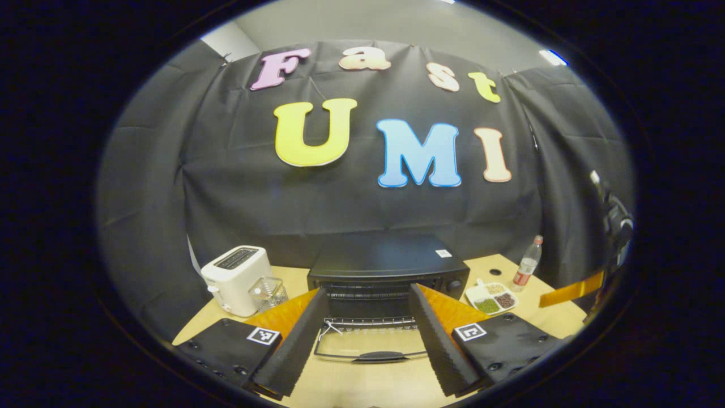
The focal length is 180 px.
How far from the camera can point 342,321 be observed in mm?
372

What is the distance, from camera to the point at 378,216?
0.682m

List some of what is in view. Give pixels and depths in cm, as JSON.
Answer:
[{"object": "open oven", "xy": [390, 272], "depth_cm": 33.6}]

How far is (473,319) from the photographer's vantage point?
0.231ft

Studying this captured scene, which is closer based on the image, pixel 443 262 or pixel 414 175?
pixel 443 262

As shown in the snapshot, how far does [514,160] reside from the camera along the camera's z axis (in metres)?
0.679

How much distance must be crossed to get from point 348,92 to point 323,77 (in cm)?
15.7

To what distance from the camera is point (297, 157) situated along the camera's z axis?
0.625 meters

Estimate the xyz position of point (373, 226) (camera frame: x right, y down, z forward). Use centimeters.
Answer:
(4.2, 8.5, 68.5)

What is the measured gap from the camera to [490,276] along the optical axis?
51.6 cm

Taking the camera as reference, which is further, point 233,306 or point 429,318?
point 233,306

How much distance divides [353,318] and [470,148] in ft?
2.800

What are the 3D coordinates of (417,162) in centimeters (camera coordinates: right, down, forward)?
(21.6, -19.6, 66.4)

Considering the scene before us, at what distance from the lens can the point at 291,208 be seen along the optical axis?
0.643m

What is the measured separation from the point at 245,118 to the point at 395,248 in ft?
2.707

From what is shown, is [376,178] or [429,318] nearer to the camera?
[429,318]

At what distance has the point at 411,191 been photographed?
2.214 feet

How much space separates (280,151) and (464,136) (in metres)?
0.781
